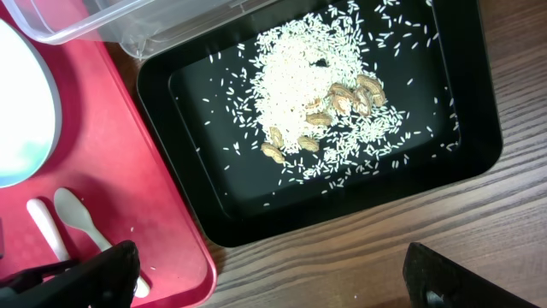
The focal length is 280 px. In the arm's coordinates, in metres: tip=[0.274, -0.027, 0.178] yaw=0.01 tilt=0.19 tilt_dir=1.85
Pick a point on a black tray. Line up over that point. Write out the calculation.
Black tray: at (226, 196)
Going straight down, the gripper lands at: (281, 144)
Offset right in the picture ~ -0.057 m
Offset up in the picture ~ -0.058 m
Picture right, in the arm's axes = (cos(yaw), sin(yaw)) = (cos(0.01), sin(0.01)) = (1.000, 0.010)
Picture up, in the arm's axes = (-sin(yaw), cos(yaw)) = (-0.010, 1.000)
Move = offset right * picture right + offset up * picture up = -0.057 * (1.000, 0.010) + (-0.058) * (-0.010, 1.000) = (-0.056, -0.059) m
New position = tip + move = (0.274, -0.027) + (-0.056, -0.059) = (0.218, -0.086) m
Length of the move = sqrt((-0.056)**2 + (-0.059)**2) = 0.081 m
Lined up before the move (within 0.02 m)? 0.081 >= 0.02, so no
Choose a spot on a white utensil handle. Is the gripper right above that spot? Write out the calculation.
White utensil handle: at (37, 209)
Going straight down, the gripper lands at: (281, 144)
Offset right in the picture ~ -0.275 m
Offset up in the picture ~ -0.081 m
Picture right, in the arm's axes = (cos(yaw), sin(yaw)) = (cos(0.01), sin(0.01)) = (1.000, 0.010)
Picture up, in the arm's axes = (-sin(yaw), cos(yaw)) = (-0.010, 1.000)
Move = offset right * picture right + offset up * picture up = -0.275 * (1.000, 0.010) + (-0.081) * (-0.010, 1.000) = (-0.274, -0.084) m
New position = tip + move = (0.274, -0.027) + (-0.274, -0.084) = (0.000, -0.111) m
Length of the move = sqrt((-0.274)**2 + (-0.084)**2) = 0.287 m
Lined up (within 0.02 m)? 0.287 >= 0.02, so no
